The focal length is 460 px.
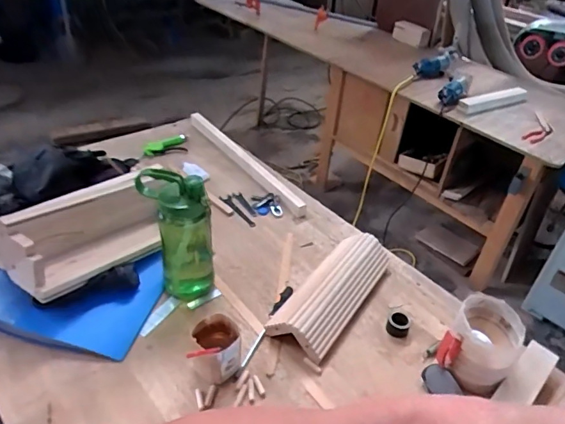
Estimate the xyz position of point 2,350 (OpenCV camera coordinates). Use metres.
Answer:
(-0.472, 0.235, 0.810)

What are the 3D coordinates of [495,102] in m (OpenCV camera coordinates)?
(0.927, -0.478, 1.940)

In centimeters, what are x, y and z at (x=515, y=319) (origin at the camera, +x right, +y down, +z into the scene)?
(43.8, 20.1, 83.5)

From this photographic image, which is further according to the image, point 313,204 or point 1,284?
point 313,204

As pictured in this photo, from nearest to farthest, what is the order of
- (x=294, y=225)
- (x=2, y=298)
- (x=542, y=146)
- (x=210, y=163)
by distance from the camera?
(x=2, y=298) < (x=294, y=225) < (x=210, y=163) < (x=542, y=146)

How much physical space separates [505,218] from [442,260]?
437 millimetres

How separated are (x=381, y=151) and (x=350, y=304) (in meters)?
1.523

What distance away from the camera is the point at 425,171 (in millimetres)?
2061

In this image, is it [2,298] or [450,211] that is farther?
[450,211]

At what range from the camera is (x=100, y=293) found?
89.4cm

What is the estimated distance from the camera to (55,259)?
2.843 feet

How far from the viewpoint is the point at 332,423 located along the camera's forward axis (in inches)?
10.83

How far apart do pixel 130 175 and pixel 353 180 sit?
173.8cm

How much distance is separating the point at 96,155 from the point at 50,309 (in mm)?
432

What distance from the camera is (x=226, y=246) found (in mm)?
1078

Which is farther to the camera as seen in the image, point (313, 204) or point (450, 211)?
point (450, 211)

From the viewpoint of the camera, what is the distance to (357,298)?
956 mm

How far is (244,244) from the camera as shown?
109.4 cm

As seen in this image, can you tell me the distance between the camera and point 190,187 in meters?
0.810

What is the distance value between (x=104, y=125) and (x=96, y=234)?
1586 mm

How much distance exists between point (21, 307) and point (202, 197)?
371 millimetres

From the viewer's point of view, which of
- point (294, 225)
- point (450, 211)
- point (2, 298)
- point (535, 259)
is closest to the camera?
point (2, 298)

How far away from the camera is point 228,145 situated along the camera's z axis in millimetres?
1324
